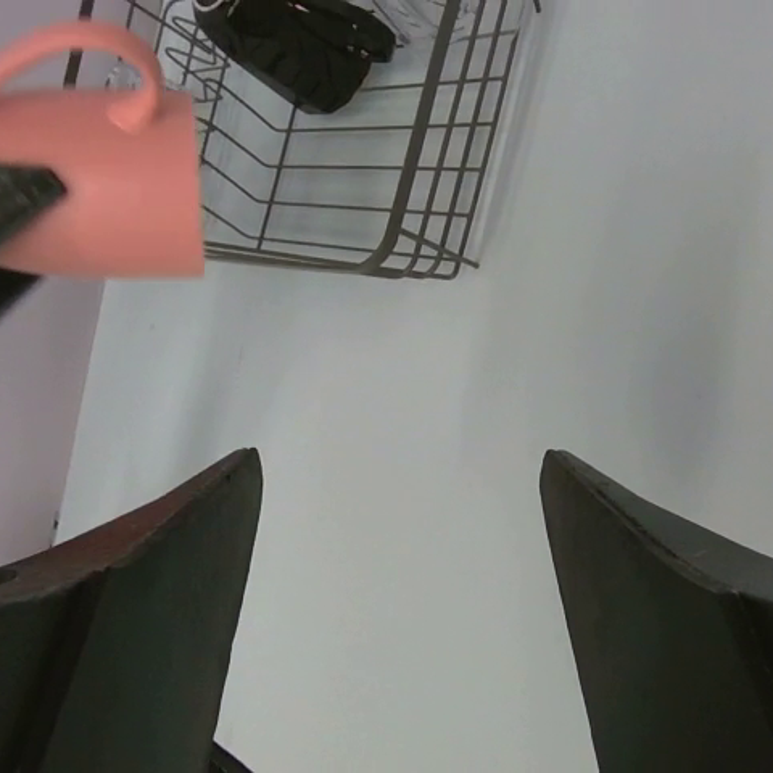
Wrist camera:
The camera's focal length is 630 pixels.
> From the tips of the fingers, how far is it to the mug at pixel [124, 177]? Round it. Reply in plain English.
0.18m, roughly.
> Determine the left-right offset of the cup from the fingertips. Round it. Reply in plain English.
Something like 0.13m to the left.
> What's the remaining forward stroke to the cup? Round it. Reply in plain English.
It's 0.15m.
